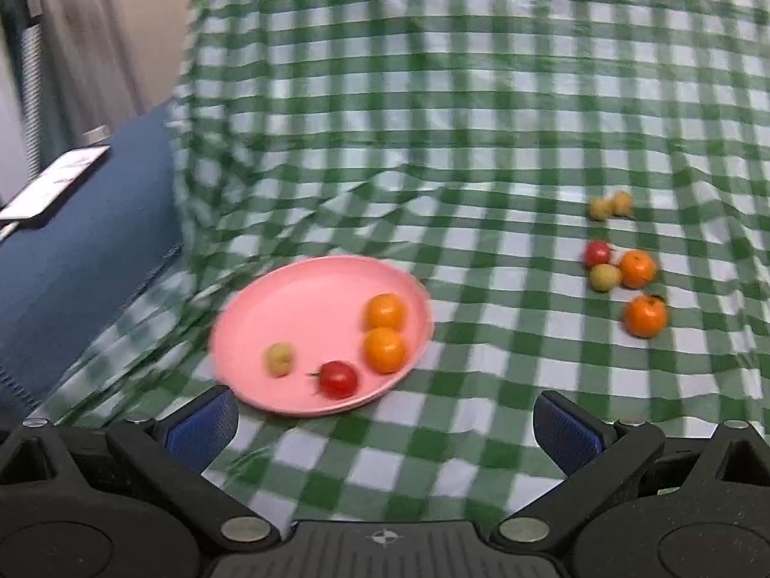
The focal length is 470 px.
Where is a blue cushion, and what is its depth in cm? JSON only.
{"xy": [59, 281], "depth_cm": 36.7}
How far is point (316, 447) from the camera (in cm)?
33.8
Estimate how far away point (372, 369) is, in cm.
38.6
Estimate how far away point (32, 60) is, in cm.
61.0
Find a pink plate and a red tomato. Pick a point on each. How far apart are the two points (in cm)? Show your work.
Pink plate: pixel (308, 304), depth ≈ 46.1 cm
Red tomato: pixel (336, 378), depth ≈ 36.0 cm
Gap across the image ≈ 6.5 cm
Depth gap = 46.1 - 36.0 = 10.1 cm
Straight-line distance = √(gap across the image² + depth gap²) = √(6.5² + 10.1²) = 12.0 cm
